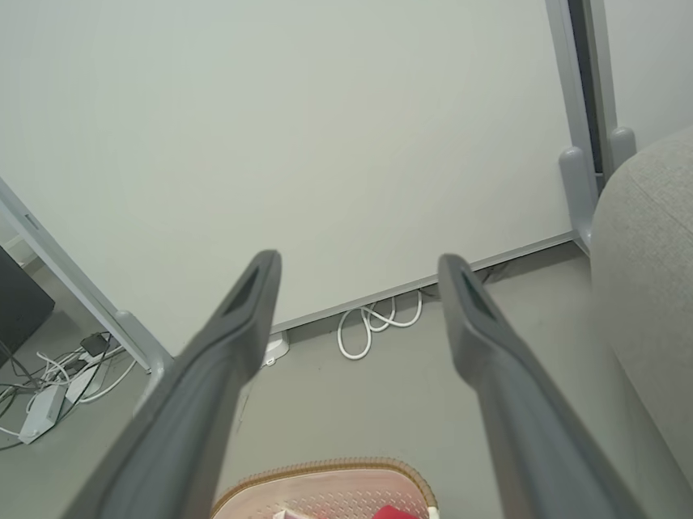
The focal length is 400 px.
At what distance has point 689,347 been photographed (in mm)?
268

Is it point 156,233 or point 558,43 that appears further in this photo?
point 156,233

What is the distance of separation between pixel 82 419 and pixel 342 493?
90.7 centimetres

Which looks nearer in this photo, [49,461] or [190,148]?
[190,148]

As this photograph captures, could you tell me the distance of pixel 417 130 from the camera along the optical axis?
627 millimetres

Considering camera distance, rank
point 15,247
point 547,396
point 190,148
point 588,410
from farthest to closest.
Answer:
1. point 15,247
2. point 190,148
3. point 588,410
4. point 547,396

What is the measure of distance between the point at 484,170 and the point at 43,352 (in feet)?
5.827

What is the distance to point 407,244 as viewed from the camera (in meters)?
0.748

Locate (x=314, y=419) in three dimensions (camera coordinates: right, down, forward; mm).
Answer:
(-58, 292, 734)

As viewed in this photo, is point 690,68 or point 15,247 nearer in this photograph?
point 690,68

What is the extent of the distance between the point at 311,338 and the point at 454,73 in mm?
627

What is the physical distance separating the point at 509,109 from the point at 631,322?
0.381 meters

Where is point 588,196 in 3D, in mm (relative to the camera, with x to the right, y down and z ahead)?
(422, -111, 668)

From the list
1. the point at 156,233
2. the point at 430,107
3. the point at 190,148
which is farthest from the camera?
the point at 156,233

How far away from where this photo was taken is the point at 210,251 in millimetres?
786

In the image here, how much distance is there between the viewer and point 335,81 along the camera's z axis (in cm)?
59.4

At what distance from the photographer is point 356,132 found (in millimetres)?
636

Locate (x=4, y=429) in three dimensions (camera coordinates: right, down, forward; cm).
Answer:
(-101.8, 50.8, 119.5)

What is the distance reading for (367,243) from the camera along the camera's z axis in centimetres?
75.1

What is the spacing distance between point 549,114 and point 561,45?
9.9 cm

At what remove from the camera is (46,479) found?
92.6cm

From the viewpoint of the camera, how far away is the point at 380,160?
25.95 inches

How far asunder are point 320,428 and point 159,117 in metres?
0.594
